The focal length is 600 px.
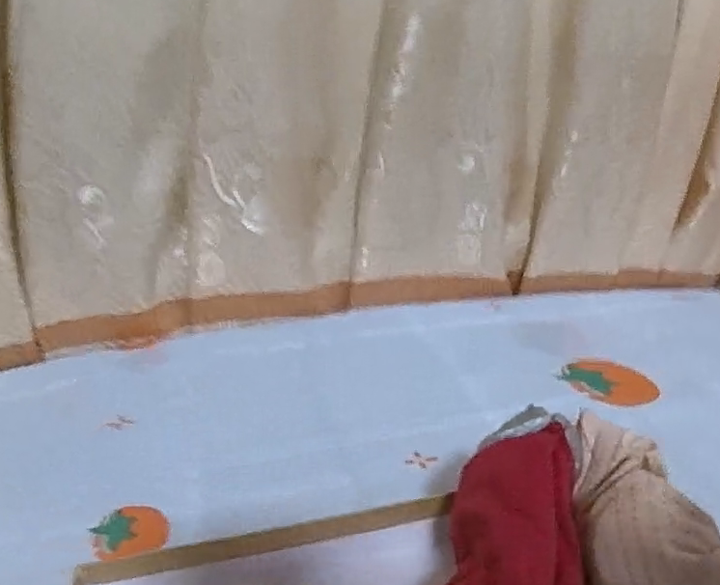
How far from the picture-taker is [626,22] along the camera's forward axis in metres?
0.53

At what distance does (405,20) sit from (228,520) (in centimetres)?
43.9

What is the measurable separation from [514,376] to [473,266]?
0.19 m

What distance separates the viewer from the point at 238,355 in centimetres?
52.0

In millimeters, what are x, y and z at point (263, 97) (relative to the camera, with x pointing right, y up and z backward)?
(-90, 177, -505)

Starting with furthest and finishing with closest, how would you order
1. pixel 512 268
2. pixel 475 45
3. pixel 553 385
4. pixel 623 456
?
pixel 512 268 > pixel 475 45 > pixel 553 385 > pixel 623 456

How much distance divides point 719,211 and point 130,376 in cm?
68.7

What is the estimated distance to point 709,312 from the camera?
62.0 centimetres

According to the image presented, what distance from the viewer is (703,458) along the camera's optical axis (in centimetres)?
34.3

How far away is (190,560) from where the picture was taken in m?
0.25

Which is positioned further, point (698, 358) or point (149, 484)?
point (698, 358)

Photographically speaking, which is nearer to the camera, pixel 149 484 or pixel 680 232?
pixel 149 484

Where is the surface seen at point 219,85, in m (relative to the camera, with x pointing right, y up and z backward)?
(-0.126, 0.186, -0.488)

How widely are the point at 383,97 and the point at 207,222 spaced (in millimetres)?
193

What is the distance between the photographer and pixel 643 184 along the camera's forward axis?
61.1 cm

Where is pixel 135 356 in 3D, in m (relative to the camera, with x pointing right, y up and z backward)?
(-0.213, -0.050, -0.529)

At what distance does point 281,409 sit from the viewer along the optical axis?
426 mm

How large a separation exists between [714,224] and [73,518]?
747 millimetres

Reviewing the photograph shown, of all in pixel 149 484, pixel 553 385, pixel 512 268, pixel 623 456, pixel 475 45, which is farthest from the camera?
pixel 512 268

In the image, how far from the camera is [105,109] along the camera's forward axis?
47.0cm

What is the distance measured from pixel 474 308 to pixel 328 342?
0.543 ft

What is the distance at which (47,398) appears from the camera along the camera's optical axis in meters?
0.46

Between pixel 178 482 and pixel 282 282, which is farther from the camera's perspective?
pixel 282 282
